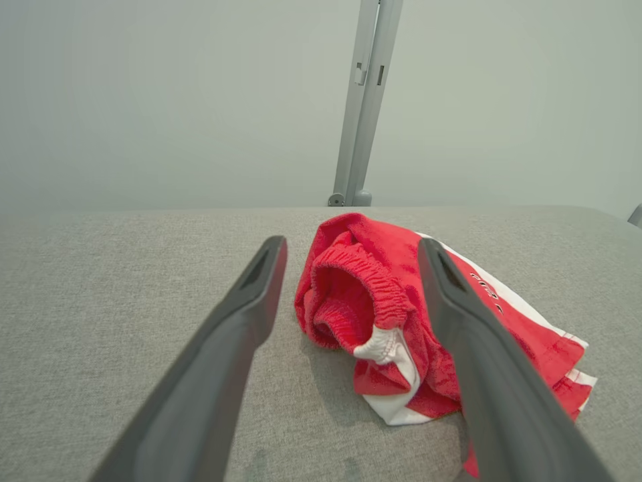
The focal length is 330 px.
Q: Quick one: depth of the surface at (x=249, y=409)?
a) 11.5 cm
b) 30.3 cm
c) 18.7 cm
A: c) 18.7 cm
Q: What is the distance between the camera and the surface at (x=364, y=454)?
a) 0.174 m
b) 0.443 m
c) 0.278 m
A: a) 0.174 m
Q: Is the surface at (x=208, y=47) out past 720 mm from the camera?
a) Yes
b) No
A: b) No
